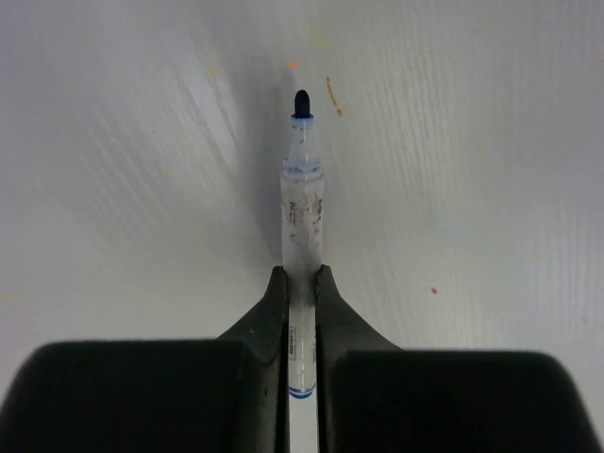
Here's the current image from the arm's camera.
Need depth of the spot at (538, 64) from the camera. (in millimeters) 116 millimeters
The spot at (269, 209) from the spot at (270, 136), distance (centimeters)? 2.8 centimeters
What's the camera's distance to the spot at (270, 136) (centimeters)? 12.6 centimeters
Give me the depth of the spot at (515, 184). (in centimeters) 13.8 centimeters
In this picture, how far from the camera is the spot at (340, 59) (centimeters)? 11.4 centimeters
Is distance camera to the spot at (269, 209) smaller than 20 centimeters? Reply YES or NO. YES
